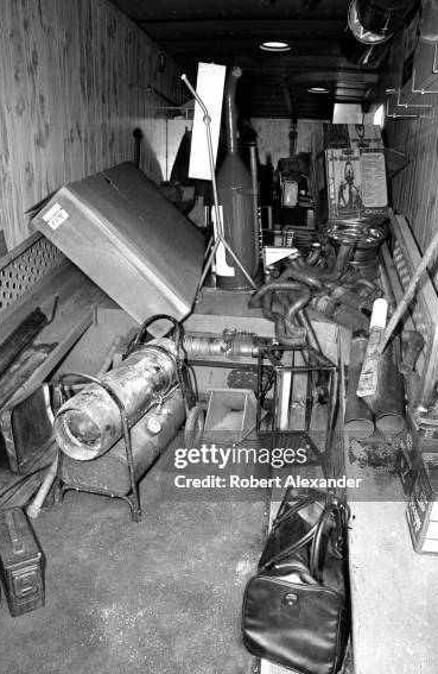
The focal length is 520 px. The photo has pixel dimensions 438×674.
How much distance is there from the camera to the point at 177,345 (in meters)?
3.27

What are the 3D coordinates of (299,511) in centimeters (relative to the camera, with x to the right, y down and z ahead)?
(35, 75, 223)

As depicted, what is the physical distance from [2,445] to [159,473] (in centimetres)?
102

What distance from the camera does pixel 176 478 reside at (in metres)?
3.12

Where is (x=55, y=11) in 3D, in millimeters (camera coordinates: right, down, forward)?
(-1116, -2215, 3570)

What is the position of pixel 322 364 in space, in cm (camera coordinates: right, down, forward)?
(59, 16, 296)

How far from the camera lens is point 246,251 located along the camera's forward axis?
14.4 feet

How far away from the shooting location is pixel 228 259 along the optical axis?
14.2 feet

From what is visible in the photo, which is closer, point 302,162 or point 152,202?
point 152,202

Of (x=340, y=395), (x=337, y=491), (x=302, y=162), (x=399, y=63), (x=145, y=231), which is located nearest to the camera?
(x=337, y=491)

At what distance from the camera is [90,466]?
2.64m

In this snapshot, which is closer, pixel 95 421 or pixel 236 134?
pixel 95 421

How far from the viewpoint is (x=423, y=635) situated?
1.62 m

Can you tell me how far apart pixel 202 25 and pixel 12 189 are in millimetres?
3156

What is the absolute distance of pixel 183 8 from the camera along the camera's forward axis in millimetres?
4675

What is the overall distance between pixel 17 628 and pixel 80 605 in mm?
256

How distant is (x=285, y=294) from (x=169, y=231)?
1162 mm

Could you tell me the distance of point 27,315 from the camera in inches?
132

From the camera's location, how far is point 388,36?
3.75 metres

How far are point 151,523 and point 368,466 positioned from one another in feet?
3.86

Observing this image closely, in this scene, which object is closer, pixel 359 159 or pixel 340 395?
pixel 340 395

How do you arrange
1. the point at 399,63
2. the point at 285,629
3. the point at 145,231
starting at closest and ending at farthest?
the point at 285,629
the point at 145,231
the point at 399,63

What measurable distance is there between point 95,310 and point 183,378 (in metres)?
0.96
